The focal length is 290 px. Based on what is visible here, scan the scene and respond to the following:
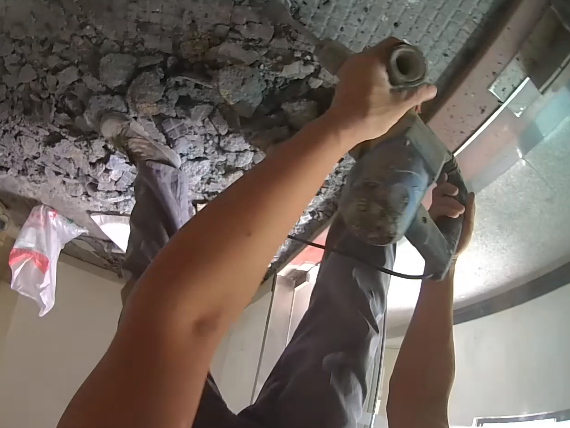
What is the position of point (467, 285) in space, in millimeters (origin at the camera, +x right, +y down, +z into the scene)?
(1158, 432, 1467)

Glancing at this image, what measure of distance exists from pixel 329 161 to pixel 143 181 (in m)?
0.52

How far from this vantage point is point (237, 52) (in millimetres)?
482

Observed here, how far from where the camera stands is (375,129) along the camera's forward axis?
0.27 meters

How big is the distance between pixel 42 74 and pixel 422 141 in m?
0.92

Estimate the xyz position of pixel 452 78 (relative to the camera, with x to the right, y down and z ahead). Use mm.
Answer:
(350, -269, 457)

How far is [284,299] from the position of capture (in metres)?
1.45

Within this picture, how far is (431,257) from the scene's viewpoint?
360 mm

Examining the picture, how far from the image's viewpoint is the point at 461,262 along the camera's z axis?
1204 millimetres

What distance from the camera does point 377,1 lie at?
1.218 feet

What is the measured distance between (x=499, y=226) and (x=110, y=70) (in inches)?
53.88

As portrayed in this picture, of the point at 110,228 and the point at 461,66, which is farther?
the point at 110,228

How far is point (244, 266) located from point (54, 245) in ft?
5.40

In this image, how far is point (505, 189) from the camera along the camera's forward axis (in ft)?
2.34

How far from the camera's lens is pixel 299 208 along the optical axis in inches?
10.24

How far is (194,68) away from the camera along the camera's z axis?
544 millimetres

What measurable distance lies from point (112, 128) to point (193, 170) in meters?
0.29

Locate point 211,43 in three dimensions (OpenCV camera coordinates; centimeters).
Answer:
(-13.6, -34.5, 48.3)

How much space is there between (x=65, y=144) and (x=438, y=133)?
1118mm
